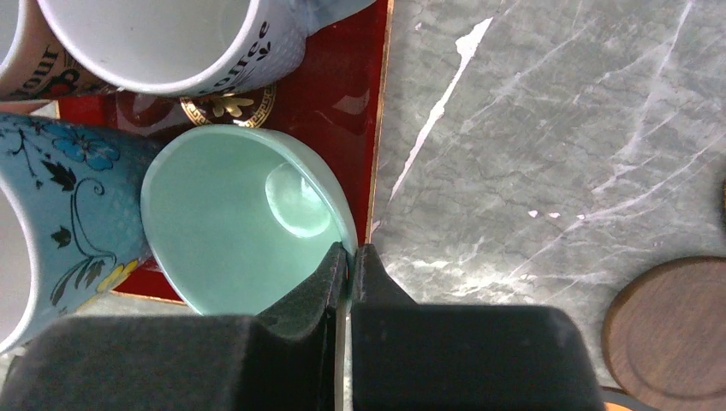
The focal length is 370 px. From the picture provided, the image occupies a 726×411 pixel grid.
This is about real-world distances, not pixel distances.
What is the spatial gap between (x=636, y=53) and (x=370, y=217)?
147mm

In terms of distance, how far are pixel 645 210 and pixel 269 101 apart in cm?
20.1

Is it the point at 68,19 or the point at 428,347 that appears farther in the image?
the point at 68,19

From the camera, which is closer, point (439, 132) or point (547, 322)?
point (547, 322)

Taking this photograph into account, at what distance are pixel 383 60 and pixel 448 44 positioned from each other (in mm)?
38

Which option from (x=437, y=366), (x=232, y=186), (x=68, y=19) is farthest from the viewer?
(x=232, y=186)

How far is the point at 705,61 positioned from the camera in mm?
169

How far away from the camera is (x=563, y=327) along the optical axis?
3.4cm

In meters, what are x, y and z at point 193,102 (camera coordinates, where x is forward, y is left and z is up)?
(0.199, 0.095, 0.054)

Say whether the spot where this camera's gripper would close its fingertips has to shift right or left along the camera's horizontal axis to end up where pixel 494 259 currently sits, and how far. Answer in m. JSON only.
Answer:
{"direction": "right", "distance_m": 0.073}

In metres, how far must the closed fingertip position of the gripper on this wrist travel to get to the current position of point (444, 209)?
0.069

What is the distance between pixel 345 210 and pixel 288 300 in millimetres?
59

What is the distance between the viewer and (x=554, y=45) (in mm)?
175

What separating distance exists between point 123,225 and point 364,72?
0.408 feet

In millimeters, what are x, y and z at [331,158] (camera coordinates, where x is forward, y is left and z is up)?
(197, 20, 24)

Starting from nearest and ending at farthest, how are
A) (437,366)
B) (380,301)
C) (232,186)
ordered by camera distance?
1. (437,366)
2. (380,301)
3. (232,186)

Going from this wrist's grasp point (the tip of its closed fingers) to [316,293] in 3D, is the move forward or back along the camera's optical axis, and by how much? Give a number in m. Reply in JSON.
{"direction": "back", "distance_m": 0.059}

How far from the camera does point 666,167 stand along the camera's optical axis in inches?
7.12

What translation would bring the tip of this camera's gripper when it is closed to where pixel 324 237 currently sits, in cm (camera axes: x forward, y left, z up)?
(4.5, 1.8, 0.1)

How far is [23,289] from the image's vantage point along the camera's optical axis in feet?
0.375

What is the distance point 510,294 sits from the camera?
20.4cm

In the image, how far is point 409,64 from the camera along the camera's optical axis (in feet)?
0.605

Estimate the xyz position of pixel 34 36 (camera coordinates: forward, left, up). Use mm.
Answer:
(112, 102, 51)

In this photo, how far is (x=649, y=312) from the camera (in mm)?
192

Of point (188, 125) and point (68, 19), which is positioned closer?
point (68, 19)

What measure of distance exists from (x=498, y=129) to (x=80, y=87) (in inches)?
7.17

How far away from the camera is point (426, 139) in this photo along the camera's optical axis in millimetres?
192
